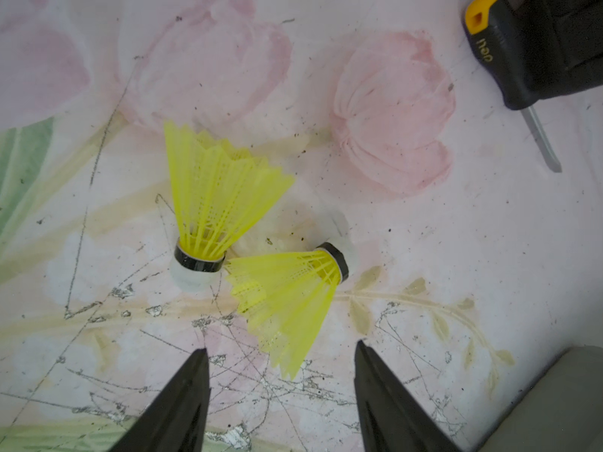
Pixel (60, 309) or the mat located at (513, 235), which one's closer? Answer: pixel (60, 309)
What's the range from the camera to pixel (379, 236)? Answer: 19.2 centimetres
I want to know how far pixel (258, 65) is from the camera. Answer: 15.1 centimetres
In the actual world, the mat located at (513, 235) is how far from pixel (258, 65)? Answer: 25.3 centimetres
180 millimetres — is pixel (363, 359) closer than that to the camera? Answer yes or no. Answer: yes
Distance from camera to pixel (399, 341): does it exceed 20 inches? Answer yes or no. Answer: no
